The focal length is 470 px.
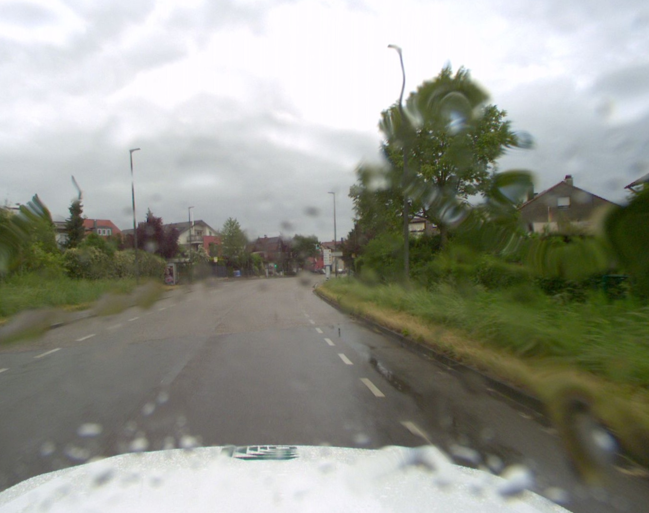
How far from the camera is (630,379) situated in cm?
522

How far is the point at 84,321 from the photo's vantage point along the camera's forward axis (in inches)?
506

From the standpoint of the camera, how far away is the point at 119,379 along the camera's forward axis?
20.6 feet

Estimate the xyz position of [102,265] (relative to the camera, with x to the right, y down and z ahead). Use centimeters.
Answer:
(-1416, 59, 2801)

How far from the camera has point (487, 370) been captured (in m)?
6.73

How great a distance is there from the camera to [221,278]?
67394 millimetres

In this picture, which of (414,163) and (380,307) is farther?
(414,163)

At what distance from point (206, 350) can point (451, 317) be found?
4878 millimetres

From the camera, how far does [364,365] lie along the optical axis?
774 centimetres

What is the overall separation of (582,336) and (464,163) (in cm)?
1912

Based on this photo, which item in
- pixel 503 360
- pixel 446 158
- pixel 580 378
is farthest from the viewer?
pixel 446 158

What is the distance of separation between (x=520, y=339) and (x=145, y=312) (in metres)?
13.0

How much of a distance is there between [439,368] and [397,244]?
24.4m

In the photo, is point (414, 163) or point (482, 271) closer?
point (482, 271)

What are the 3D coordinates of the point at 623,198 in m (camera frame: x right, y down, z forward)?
(6.17, -1.20, 11.13)

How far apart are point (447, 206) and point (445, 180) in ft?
12.6

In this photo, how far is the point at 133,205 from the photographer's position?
82.8 feet

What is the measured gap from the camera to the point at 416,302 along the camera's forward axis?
42.5ft

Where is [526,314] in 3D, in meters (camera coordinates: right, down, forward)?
(2.79, 0.82, 7.26)

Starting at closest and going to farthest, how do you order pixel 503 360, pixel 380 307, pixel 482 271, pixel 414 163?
pixel 503 360 < pixel 380 307 < pixel 482 271 < pixel 414 163

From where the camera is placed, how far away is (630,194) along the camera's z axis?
10984mm

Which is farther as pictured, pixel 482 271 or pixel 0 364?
pixel 482 271

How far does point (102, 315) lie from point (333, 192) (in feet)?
95.4
